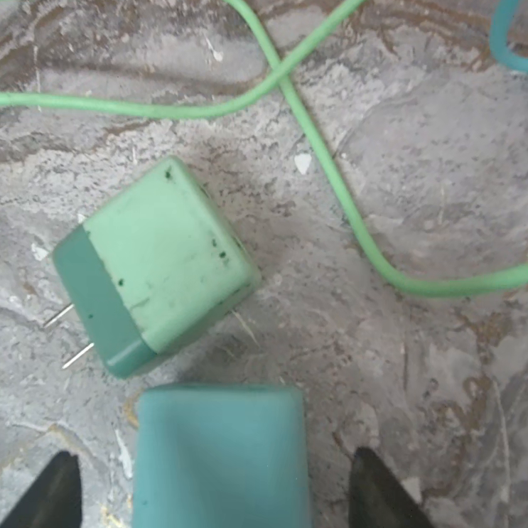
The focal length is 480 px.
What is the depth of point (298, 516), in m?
0.107
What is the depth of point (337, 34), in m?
0.152
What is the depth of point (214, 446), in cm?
11.3
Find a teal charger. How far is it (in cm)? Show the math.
Location: (219, 489)
Endpoints: (133, 507), (310, 509)
Size in pixels = √((310 - 133)² + (509 - 507)²) = 177 px
Physical size ≈ 4.1 cm
Depth = focal length × physical size / size in pixels = 480 × 4.1 / 177 = 11.1 cm
